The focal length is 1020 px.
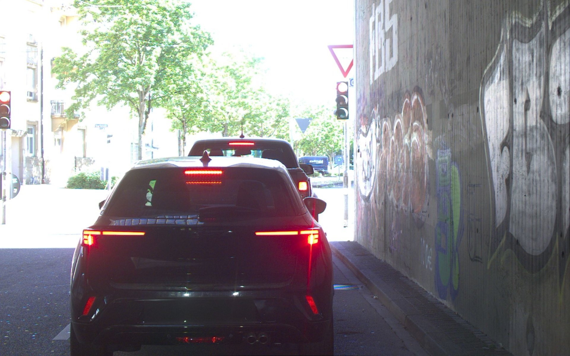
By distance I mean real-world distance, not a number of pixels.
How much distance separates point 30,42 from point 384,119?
1904 inches

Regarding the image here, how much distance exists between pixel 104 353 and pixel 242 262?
3.50 feet

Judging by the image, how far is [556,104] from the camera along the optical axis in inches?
253

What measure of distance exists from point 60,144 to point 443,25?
55762mm

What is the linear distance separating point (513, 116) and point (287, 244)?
2109 millimetres

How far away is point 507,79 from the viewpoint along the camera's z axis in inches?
301

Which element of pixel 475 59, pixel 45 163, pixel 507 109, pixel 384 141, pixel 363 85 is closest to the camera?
pixel 507 109

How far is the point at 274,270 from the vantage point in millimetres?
6515

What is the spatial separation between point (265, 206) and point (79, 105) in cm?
5489

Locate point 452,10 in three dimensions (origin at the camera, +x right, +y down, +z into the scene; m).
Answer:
(1.62, -1.55, 9.71)

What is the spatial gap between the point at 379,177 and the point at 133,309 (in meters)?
9.45

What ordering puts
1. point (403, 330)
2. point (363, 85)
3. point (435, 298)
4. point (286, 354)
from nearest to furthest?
1. point (286, 354)
2. point (403, 330)
3. point (435, 298)
4. point (363, 85)

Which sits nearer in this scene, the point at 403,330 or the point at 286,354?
the point at 286,354

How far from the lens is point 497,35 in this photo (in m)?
7.99

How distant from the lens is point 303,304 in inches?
255

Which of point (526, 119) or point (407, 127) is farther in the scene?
point (407, 127)

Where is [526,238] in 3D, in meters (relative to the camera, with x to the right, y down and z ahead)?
(1.70, 0.45, 7.11)

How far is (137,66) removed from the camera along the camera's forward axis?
57.1m

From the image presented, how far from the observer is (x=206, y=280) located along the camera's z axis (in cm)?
639

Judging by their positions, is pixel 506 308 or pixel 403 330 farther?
pixel 403 330

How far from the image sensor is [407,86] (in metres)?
12.7

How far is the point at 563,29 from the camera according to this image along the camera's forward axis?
6.16m

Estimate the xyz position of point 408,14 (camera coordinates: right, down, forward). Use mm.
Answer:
(1547, -1963, 12557)
